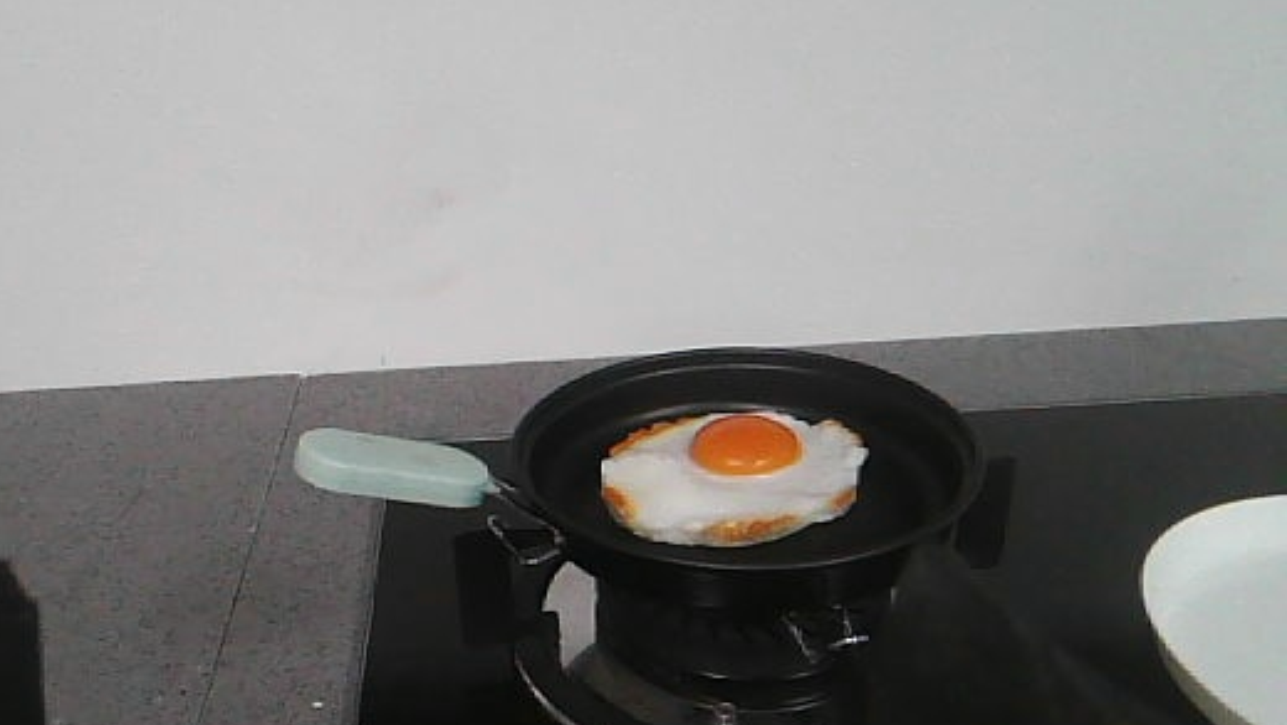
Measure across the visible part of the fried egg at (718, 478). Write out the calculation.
Actual span ≈ 9.2 cm
Edge pixels: (602, 478), (857, 478)
Span in the image = 857 - 602 = 255 px
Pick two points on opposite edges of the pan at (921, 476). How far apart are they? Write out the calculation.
Actual span ≈ 23.0 cm
Edge pixels: (300, 477), (981, 477)
Span in the image = 981 - 300 = 681 px
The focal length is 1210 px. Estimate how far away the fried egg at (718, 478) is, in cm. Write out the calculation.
Distance = focal length * actual span / span in the image = 1210 * 9.2 / 255 = 43.7 cm
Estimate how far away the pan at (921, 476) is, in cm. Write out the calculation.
Distance = focal length * actual span / span in the image = 1210 * 23.0 / 681 = 40.9 cm
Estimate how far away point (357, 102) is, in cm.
65.8
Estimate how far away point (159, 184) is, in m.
0.676
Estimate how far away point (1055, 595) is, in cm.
49.4
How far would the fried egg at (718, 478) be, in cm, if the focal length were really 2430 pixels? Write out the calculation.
Distance = focal length * actual span / span in the image = 2430 * 9.2 / 255 = 87.7 cm
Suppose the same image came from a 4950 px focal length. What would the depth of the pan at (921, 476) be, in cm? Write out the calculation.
Distance = focal length * actual span / span in the image = 4950 * 23.0 / 681 = 167.2 cm
